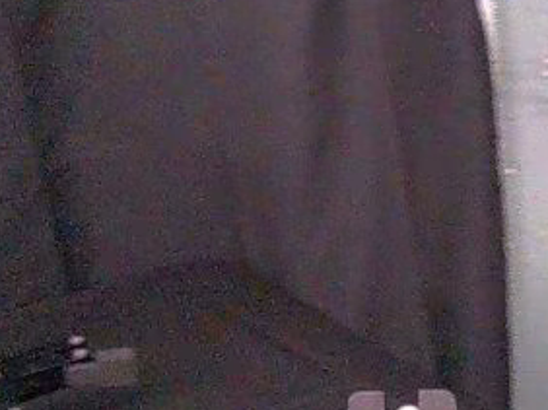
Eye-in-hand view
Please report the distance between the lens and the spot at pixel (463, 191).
Close to 84.9 cm.

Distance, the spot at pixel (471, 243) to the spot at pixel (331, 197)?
16.8 cm or so.

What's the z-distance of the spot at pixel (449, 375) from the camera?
Depth: 92.8 cm.

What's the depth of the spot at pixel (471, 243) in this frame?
About 86.3 cm.

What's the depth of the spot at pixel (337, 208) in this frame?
Approximately 89.3 cm.

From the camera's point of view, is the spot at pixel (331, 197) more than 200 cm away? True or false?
False

